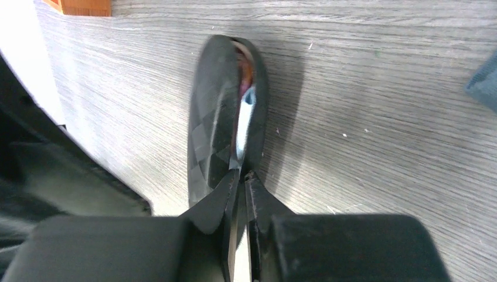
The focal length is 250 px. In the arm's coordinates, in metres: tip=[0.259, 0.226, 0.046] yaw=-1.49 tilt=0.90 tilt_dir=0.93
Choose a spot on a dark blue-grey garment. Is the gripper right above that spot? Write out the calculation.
Dark blue-grey garment: pixel (480, 88)
Going straight down, the gripper lands at: (277, 157)
Offset right in the image ≈ 0.094 m
Offset up in the image ≈ 0.056 m
Image right, in the arm's axes = (cos(yaw), sin(yaw)) = (cos(-1.49), sin(-1.49)) = (0.081, -0.997)
Image up, in the arm's axes = (-sin(yaw), cos(yaw)) = (0.997, 0.081)
Move = offset right × image right + offset up × image up = 0.094 × (0.081, -0.997) + 0.056 × (0.997, 0.081) = (0.063, -0.089) m
New position = tip + move = (0.259, 0.226) + (0.063, -0.089) = (0.322, 0.137) m
Distance to move = √(0.063² + (-0.089)²) = 0.109 m
Lined up (within 0.02 m)? 0.109 ≥ 0.02, so no
